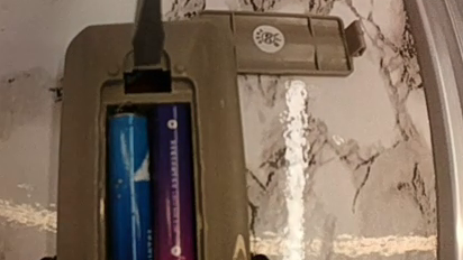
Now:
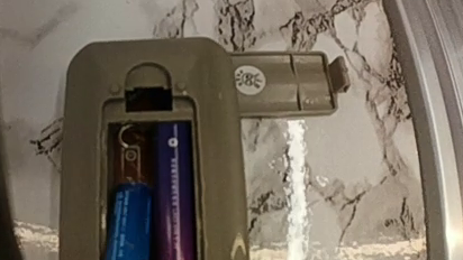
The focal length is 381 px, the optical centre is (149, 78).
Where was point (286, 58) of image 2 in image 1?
[303, 21]
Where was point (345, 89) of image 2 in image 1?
[361, 52]
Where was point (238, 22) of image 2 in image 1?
out of view
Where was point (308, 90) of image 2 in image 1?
[325, 52]
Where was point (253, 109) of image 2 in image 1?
[272, 66]
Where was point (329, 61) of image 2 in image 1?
[345, 25]
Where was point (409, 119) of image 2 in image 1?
[421, 88]
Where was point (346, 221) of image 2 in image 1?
[360, 181]
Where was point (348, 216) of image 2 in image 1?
[363, 177]
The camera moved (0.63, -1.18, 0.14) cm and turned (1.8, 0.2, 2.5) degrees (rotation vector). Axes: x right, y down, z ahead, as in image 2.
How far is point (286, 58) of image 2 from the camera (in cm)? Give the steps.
In image 1: (303, 21)
Lens distortion: too large to triangulate
Depth ≈ 12.7 cm
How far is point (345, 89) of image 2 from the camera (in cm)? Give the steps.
In image 1: (361, 52)
Lens distortion: too large to triangulate
Depth ≈ 12.1 cm
